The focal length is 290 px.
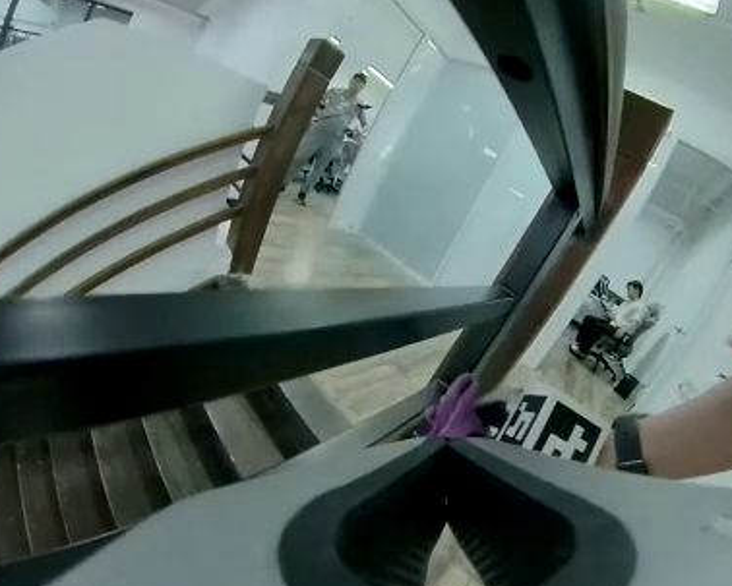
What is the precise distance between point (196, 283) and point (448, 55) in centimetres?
320.9

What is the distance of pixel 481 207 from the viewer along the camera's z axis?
2485 mm

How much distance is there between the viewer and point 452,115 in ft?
8.695

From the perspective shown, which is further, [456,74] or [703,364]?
[456,74]

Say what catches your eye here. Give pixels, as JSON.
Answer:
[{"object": "dark rail", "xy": [107, 347]}, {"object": "cloth", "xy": [454, 409]}]

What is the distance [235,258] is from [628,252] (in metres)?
5.079

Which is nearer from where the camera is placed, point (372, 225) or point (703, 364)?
point (703, 364)

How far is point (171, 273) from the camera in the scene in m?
1.453

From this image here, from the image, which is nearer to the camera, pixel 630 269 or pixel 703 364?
pixel 703 364

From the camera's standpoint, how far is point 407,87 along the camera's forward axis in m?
2.693

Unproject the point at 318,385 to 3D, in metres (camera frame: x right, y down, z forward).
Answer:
(-0.196, 0.368, 1.163)

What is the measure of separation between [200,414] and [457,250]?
2360mm

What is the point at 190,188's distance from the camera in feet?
4.253

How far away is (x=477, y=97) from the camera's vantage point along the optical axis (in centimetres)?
245.0

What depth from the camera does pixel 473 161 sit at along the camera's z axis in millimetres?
2523

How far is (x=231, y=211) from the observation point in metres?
1.459

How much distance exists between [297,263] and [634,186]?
1.985 m

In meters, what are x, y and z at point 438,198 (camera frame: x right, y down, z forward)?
(0.701, -0.961, 2.791)
